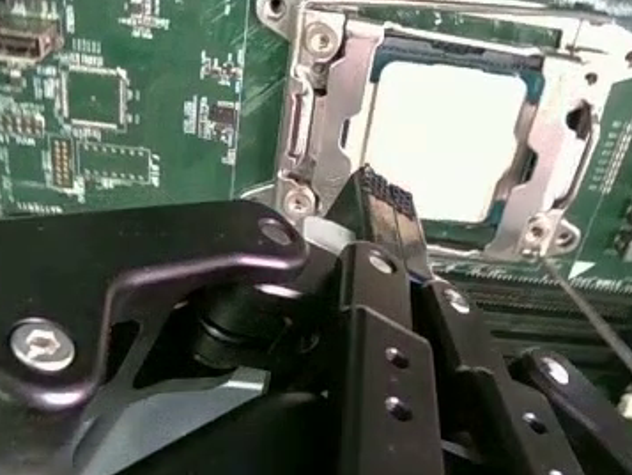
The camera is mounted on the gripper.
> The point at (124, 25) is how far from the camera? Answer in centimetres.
17.8
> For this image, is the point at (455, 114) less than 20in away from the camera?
yes
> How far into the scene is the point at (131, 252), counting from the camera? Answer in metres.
0.093
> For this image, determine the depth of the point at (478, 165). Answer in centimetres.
19.0
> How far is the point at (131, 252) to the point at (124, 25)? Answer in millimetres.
105
